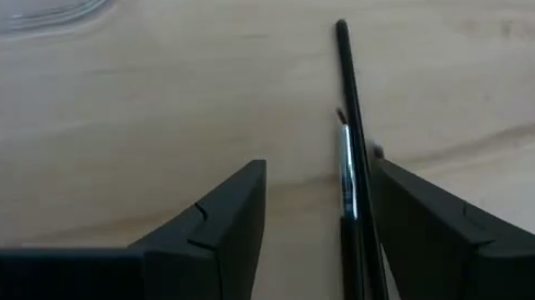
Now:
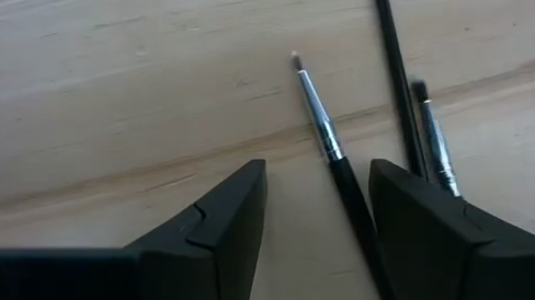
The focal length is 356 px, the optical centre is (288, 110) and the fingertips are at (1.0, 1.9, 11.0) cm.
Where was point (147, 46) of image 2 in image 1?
[140, 95]
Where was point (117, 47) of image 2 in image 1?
[111, 94]
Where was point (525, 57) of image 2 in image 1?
[487, 128]
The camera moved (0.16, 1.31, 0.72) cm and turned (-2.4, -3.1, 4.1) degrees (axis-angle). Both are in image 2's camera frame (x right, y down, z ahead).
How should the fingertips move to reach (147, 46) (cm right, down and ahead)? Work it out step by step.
In image 1: (140, 95)
Lens distortion: small
Corrected for the turn = (140, 95) rotated by (2.4, 3.1, -4.1) degrees = (161, 90)
Disparity in y = 90 − 46 = 44 px
Pixels from centre = 90 − 110 = -20 px
Depth = (focal length × move down − pixels from centre × move ahead) / disparity = (356 × 1.31 − (-20) × 0.72) / 44 = (466.36 − (-14.4)) / 44 = 480.76 / 44 = 10.9 cm
Right of the camera = (x − centre x) × depth / focal length = (147 − 288) × 10.9 / 356 = -4.3 cm
Down from the camera = (y − centre y) × depth / focal length = (46 − 110) × 10.9 / 356 = -2.0 cm
From the fingertips = (right, down, depth) − fingertips = (-4.3, -2.0, 10.9) − (1.0, 1.9, 11.0) = (-5.3, -3.9, -0.1) cm
Between the fingers? no
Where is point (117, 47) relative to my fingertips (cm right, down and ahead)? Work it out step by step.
In image 1: (111, 94)
Lens distortion: small
Corrected for the turn = (111, 94) rotated by (2.4, 3.1, -4.1) degrees = (133, 91)
Disparity in y = 91 − 47 = 44 px
Pixels from centre = 91 − 110 = -19 px
Depth = (focal length × move down − pixels from centre × move ahead) / disparity = (356 × 1.31 − (-19) × 0.72) / 44 = (466.36 − (-13.68)) / 44 = 480.04 / 44 = 10.9 cm
Right of the camera = (x − centre x) × depth / focal length = (117 − 288) × 10.9 / 356 = -5.2 cm
Down from the camera = (y − centre y) × depth / focal length = (47 − 110) × 10.9 / 356 = -1.9 cm
From the fingertips = (right, down, depth) − fingertips = (-5.2, -1.9, 10.9) − (1.0, 1.9, 11.0) = (-6.2, -3.8, -0.1) cm
Between the fingers? no
